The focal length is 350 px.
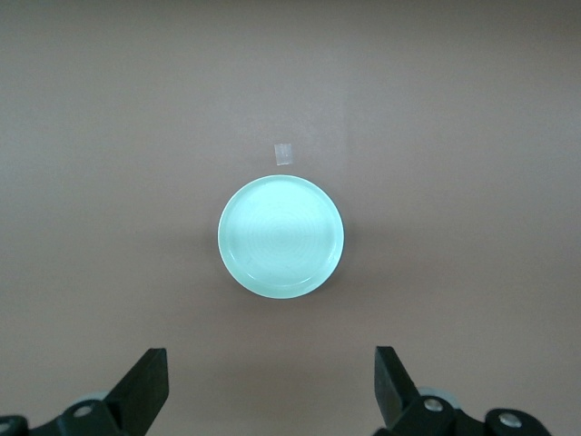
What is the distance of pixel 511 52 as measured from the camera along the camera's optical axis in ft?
1.625

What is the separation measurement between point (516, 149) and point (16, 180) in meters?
0.742

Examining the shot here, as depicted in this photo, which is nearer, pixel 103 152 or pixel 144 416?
pixel 144 416

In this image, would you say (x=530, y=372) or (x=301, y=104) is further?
(x=530, y=372)

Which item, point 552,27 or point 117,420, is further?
point 552,27

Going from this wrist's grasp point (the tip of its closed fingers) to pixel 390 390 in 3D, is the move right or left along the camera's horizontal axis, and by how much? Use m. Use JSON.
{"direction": "right", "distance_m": 0.045}

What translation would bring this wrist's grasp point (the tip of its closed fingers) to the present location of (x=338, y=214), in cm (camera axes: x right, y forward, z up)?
(7.5, 34.6, 7.3)

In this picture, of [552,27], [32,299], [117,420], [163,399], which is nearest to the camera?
[117,420]

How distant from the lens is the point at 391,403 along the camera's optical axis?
123mm

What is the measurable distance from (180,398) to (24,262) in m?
0.321

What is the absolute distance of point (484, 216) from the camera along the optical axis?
0.526 metres

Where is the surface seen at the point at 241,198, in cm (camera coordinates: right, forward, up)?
(-7.6, 52.1, 3.5)

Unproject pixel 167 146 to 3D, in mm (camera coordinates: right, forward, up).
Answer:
(-184, 513, 110)

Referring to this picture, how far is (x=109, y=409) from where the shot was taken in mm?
108

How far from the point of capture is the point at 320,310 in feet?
1.788

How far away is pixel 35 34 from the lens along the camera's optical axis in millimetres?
493

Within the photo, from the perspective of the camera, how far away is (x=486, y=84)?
50.1cm

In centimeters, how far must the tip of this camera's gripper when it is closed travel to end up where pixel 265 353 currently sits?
41.7

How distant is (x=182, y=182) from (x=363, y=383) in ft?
1.385

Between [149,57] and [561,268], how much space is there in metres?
0.690

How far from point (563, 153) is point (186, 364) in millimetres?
657

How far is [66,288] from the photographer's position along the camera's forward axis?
0.541 meters

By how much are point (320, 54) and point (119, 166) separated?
335mm

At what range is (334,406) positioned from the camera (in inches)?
22.21

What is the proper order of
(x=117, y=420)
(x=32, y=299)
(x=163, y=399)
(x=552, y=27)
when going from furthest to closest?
(x=32, y=299), (x=552, y=27), (x=163, y=399), (x=117, y=420)

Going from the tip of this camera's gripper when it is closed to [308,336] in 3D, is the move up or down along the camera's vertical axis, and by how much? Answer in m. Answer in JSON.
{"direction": "down", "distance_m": 0.117}

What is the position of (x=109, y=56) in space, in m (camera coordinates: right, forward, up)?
(-0.262, 0.497, 0.235)
